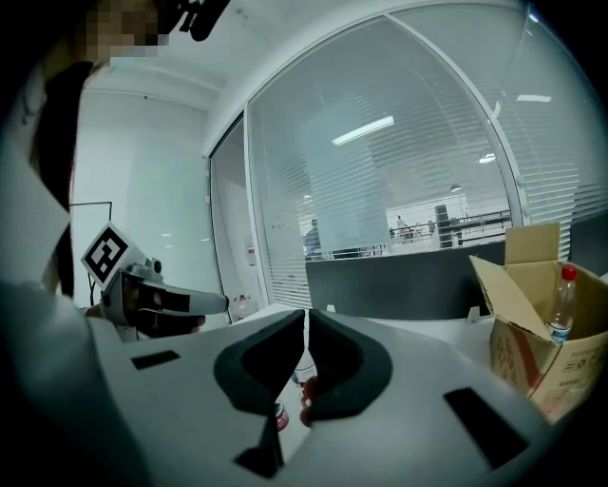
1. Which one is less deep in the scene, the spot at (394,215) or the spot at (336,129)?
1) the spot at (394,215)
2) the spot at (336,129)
1)
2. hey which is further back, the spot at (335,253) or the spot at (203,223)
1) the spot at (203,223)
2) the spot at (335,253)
1)
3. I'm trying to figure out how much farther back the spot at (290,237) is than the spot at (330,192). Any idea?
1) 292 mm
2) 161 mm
2)
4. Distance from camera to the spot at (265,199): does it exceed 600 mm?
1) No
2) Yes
2)
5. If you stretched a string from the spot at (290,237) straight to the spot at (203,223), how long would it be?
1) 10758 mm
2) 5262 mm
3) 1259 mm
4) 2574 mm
3)
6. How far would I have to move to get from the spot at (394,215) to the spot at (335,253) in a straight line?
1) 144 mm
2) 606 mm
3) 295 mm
3)
